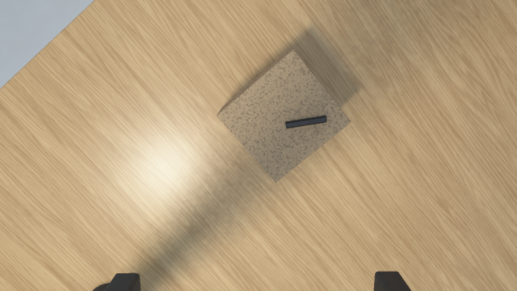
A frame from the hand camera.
1. The driver bit closer than 30 inches to the fingertips?
[1] No
[2] Yes
2
2. How much reach is still needed along the approach axis to get level with the box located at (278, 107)?
[1] 12 inches
[2] 23 inches
1
3. Which of these is nearer to the robot's fingertips: pixel (154, 182) or pixel (294, 80)?
[1] pixel (294, 80)
[2] pixel (154, 182)
1
4. For alignment with the box, would you move the gripper left or right?
[1] left
[2] right
2
5. Would pixel (362, 132) remain out ahead of the end effector after it moves 20 inches forward?
[1] Yes
[2] No
2
6. Need the left-right offset of pixel (362, 132) wrt the fingertips.
[1] right by 6 inches
[2] left by 6 inches
1
